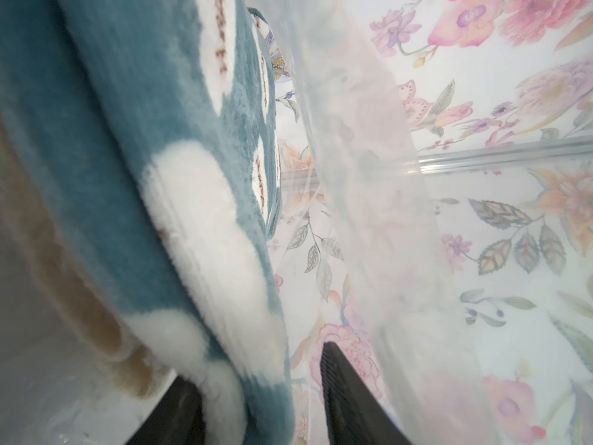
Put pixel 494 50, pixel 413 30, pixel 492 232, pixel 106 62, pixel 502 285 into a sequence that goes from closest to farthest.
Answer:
pixel 106 62 → pixel 413 30 → pixel 494 50 → pixel 502 285 → pixel 492 232

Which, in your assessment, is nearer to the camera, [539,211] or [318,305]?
[318,305]

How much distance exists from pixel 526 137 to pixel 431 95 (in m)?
0.293

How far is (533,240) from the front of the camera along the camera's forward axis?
0.592 metres

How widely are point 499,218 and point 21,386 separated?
77.1 cm

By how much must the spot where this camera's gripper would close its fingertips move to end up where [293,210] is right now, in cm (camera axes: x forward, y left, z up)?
(56.3, 0.1, 7.8)

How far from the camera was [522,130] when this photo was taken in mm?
617

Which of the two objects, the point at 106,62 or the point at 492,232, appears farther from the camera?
the point at 492,232

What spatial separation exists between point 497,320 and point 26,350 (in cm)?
67.9

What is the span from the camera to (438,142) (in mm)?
631

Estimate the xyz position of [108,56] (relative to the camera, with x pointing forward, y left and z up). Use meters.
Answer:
(0.048, 0.040, 0.033)

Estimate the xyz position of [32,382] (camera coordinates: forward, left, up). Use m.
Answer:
(0.081, 0.096, -0.055)

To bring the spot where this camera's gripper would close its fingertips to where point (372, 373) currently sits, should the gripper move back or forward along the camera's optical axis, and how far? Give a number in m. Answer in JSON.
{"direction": "forward", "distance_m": 0.413}

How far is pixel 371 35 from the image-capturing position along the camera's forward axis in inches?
16.29

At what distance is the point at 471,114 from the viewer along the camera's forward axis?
565 millimetres

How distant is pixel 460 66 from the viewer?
47.2 cm

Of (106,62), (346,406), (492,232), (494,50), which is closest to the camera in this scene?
(106,62)

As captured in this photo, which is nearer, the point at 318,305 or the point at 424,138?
the point at 318,305

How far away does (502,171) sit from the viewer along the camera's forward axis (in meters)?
0.663

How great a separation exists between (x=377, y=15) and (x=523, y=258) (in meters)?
0.538

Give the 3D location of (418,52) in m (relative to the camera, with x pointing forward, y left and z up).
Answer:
(0.444, -0.203, 0.271)

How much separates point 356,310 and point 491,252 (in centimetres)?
31.5

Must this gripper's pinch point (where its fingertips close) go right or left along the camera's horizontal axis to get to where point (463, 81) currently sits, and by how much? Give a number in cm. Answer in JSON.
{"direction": "right", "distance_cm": 32.0}

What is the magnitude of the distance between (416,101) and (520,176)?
0.340m

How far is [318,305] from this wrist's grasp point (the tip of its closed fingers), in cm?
48.6

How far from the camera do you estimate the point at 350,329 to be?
21.28 inches

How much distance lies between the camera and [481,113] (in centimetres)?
56.7
